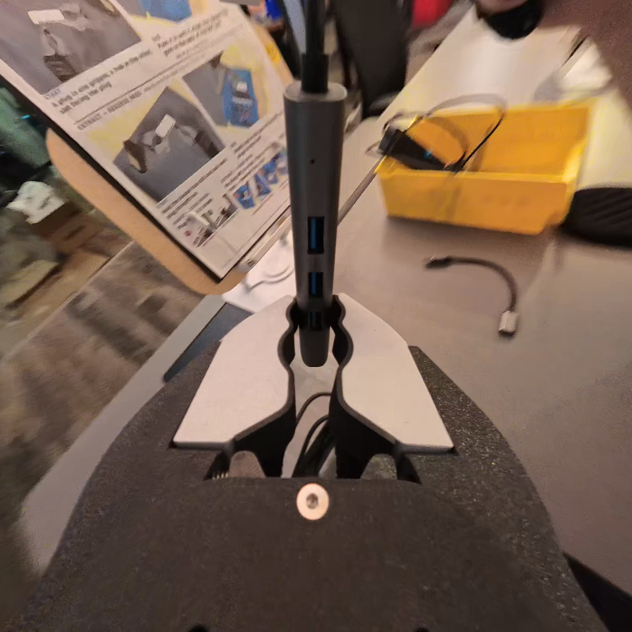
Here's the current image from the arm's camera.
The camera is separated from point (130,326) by 175cm.
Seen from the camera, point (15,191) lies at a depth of 362cm.
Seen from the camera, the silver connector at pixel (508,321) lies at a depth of 36cm.
